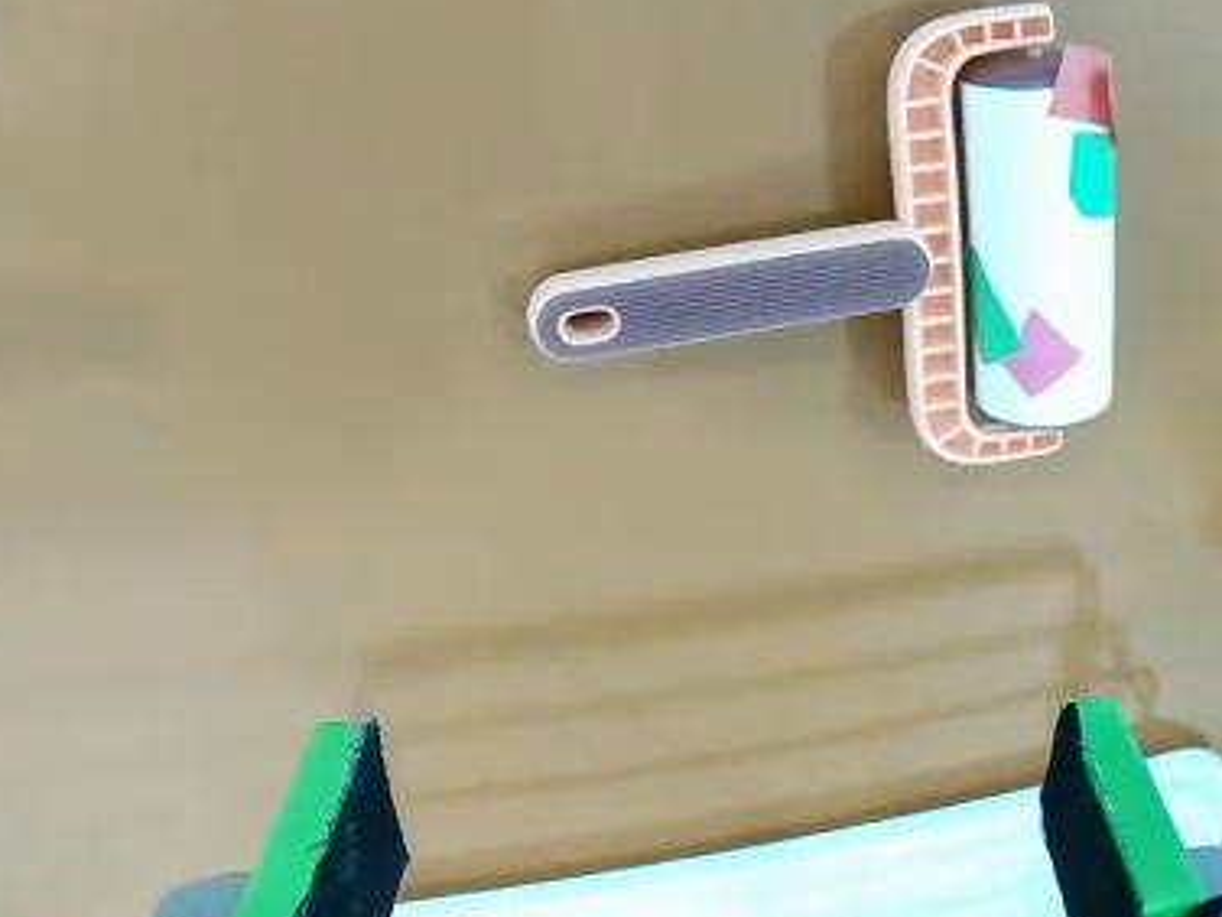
| the roll at 1041,170 grip opening | 4 cm. |
| est. distance the lint roller at 999,252 to the roll at 1041,170 | 3 cm. |
